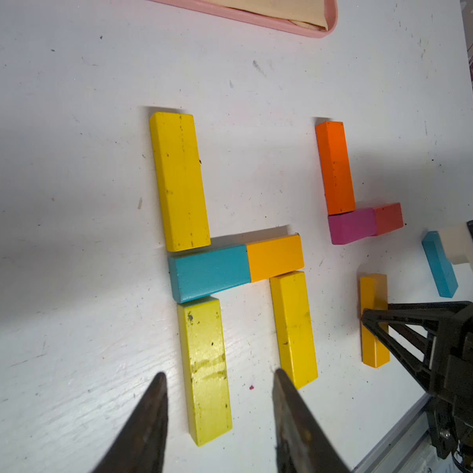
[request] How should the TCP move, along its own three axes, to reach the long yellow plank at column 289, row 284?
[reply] 6.1 cm right, 5.3 cm down and 12.2 cm forward
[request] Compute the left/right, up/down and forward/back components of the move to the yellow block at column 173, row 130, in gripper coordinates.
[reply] 3.1 cm left, 6.3 cm up and 13.3 cm forward
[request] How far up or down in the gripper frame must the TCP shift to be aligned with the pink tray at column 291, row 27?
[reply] 13.8 cm up
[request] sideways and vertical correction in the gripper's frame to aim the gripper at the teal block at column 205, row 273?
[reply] 0.9 cm left and 2.2 cm down
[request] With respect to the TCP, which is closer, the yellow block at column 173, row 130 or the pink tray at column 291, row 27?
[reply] The yellow block
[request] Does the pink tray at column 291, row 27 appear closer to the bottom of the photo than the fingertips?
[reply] No
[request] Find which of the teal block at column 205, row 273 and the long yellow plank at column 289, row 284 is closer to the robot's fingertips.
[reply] The teal block
